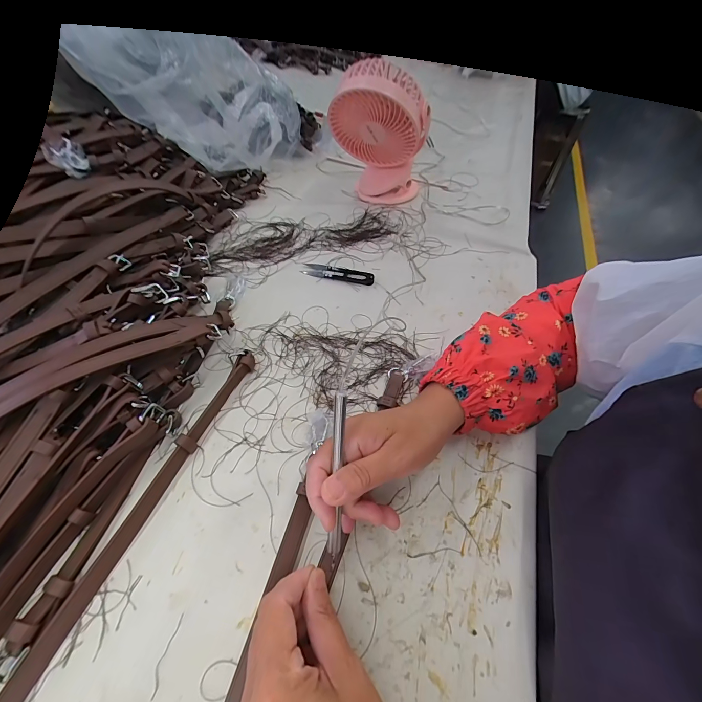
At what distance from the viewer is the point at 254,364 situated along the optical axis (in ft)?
1.163

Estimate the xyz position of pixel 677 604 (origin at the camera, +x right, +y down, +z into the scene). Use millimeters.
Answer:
(159, 123, 158)

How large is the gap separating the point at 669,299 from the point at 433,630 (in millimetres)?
288

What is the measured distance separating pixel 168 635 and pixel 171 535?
0.210ft

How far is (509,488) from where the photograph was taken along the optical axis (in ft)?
0.968

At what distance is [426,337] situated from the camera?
400mm

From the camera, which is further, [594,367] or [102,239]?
[102,239]

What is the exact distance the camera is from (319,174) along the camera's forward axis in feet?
1.969

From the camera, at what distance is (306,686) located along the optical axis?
164 mm

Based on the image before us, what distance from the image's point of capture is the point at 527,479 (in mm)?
301

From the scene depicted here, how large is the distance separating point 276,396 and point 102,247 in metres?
0.269

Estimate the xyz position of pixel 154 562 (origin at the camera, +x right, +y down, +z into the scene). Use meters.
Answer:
(-0.154, 0.166, 0.255)

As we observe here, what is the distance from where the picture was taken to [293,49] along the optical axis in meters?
0.866

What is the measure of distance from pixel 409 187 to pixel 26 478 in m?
0.601

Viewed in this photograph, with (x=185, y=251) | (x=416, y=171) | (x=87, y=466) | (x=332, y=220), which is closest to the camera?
(x=87, y=466)

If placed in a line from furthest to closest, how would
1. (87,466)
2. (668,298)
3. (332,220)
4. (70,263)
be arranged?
(332,220) > (70,263) > (87,466) > (668,298)

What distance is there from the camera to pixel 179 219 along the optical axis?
422mm

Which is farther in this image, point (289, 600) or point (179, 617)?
point (179, 617)

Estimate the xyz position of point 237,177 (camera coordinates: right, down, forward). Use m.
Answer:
(-0.182, -0.278, 0.521)

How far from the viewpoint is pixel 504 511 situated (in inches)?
11.14

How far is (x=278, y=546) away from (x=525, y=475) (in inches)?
9.00

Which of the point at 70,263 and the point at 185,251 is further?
the point at 185,251

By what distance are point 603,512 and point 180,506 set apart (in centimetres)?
31.7
